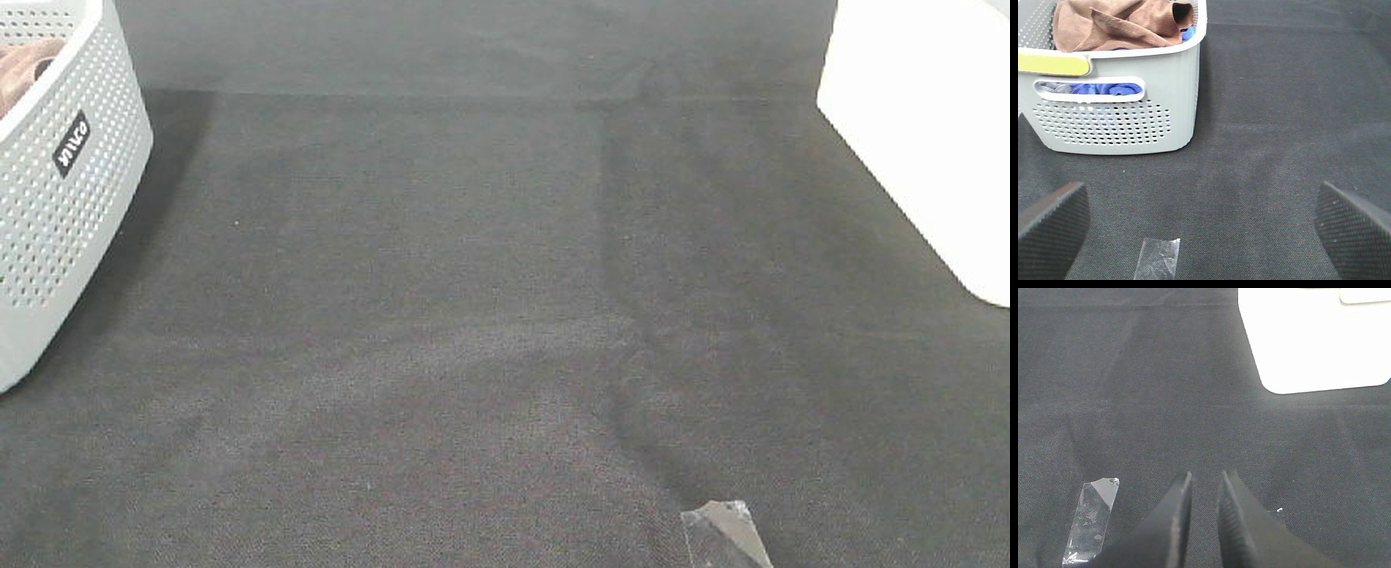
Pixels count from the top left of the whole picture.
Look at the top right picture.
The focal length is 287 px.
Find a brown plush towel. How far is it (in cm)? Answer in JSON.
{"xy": [1117, 26], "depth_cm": 43.9}
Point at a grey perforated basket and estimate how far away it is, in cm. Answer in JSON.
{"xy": [1117, 125], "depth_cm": 37.5}
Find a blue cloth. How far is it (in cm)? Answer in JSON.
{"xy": [1104, 89], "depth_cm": 32.8}
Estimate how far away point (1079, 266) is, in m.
0.332
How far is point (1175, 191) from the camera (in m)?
0.398
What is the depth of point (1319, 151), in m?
0.450
